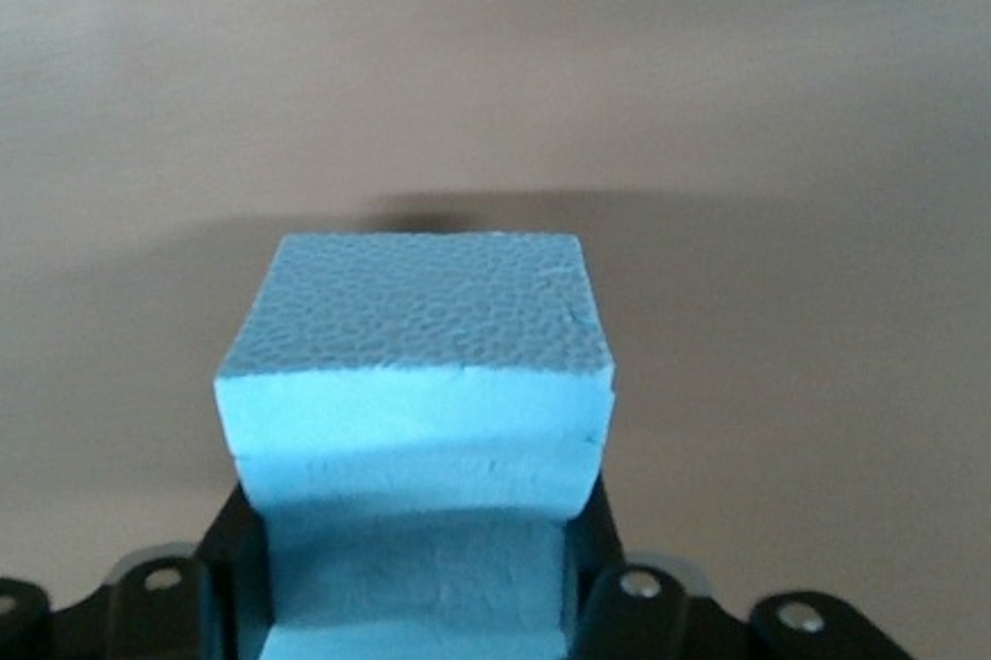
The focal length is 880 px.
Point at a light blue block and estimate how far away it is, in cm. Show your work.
Pixel: (413, 386)
Endpoints: (239, 466), (597, 466)
Span in the image = 597 - 239 = 358 px
Physical span ≈ 5.0 cm
Depth = focal length × physical span / span in the image = 880 × 5.0 / 358 = 12.3 cm
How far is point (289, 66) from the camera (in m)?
0.203
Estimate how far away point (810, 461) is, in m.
0.232
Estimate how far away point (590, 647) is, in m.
0.099
